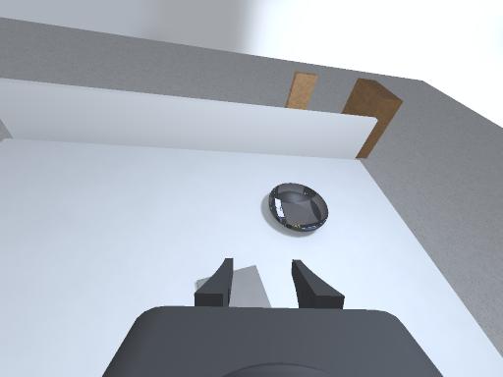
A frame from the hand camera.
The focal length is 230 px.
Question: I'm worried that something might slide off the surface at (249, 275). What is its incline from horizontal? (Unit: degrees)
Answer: around 0 deg

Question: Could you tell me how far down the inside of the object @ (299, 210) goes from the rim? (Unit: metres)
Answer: around 0.04 meters

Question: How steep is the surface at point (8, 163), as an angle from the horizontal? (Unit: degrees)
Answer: around 0 deg

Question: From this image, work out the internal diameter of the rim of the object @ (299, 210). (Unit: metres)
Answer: around 0.15 meters

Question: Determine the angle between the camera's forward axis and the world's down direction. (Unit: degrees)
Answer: around 46 deg

